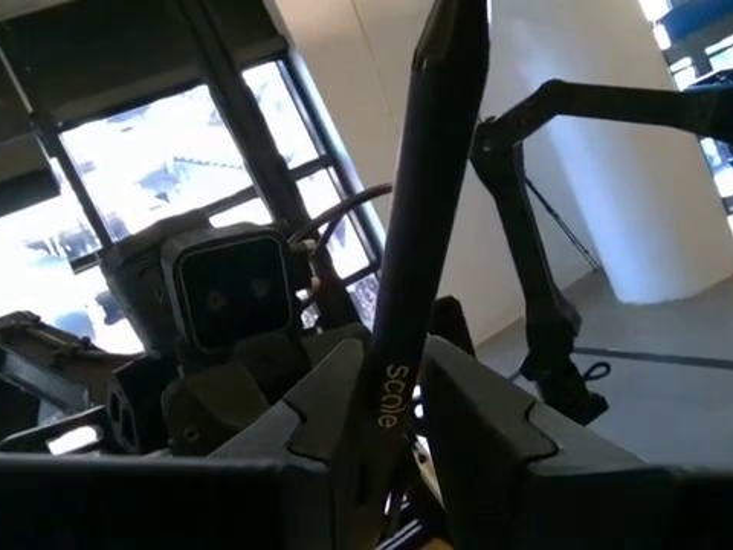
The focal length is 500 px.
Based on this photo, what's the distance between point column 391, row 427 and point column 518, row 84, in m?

3.76

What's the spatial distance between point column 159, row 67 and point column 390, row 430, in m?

3.43

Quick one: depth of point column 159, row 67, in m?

2.99

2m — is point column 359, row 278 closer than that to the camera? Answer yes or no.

No.

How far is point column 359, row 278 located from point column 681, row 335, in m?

1.90

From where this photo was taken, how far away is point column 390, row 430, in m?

0.10

